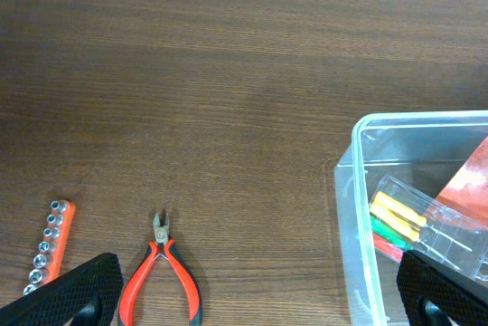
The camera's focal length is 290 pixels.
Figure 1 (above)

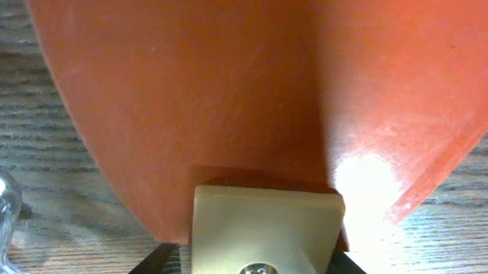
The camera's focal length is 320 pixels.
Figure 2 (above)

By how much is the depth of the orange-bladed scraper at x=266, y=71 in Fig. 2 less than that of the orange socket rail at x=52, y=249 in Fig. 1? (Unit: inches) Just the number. 8.0
